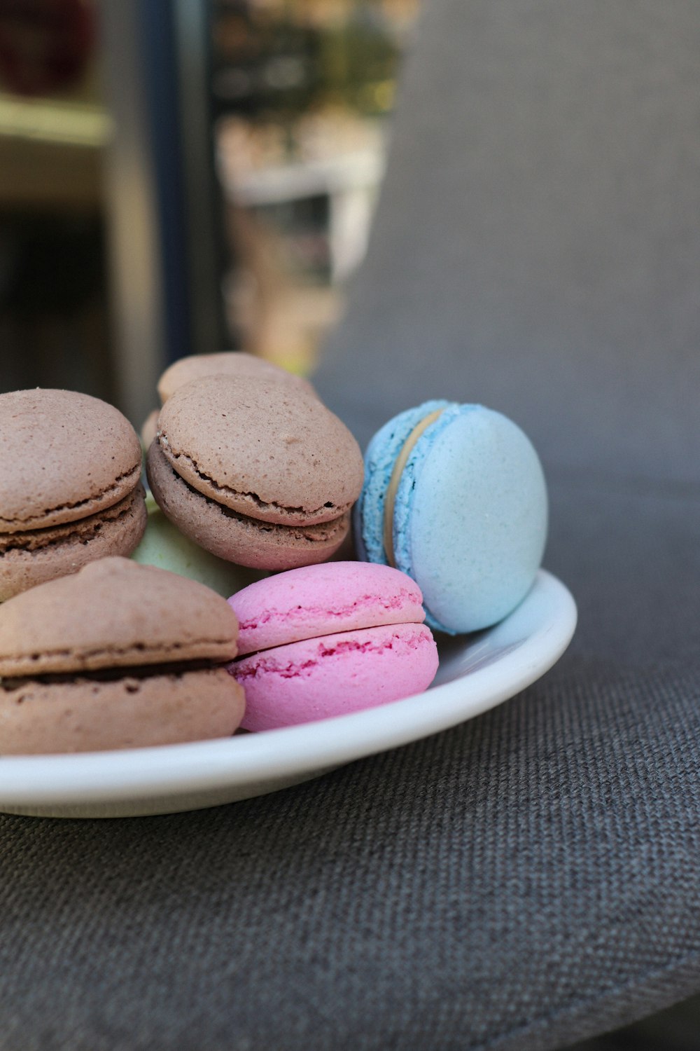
Input: What's the range from the camera to the macaron top shell at 460,511? In mm, please. Leave out the unit.
Output: 276
Input: What's the 3D distance the macaron top shell at 460,511 to the pink macaron at 330,642? In mm, please. Leave out the unit.
Output: 52
Input: Work out how far the brown macaron at 255,472 is from the camera's viewpoint. In mm, please. Leave out the unit.
Output: 254
Input: What is the distance between the pale green macaron at 188,556 and the brown macaron at 255,472, measured point to point? In mm, please. Leave out the unit.
Output: 29
